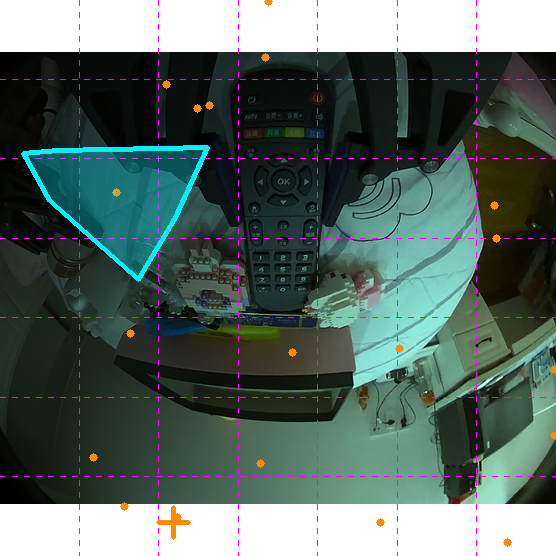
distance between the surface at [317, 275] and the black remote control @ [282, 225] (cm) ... 5.3
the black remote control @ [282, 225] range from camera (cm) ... 11.0
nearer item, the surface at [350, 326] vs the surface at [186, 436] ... surface at [350, 326]
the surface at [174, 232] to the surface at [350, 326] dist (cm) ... 17.2
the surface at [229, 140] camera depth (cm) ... 8.9
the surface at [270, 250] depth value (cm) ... 12.2
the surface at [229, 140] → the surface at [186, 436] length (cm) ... 166.3
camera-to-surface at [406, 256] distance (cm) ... 13.4
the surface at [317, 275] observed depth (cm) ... 14.9
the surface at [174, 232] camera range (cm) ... 13.0
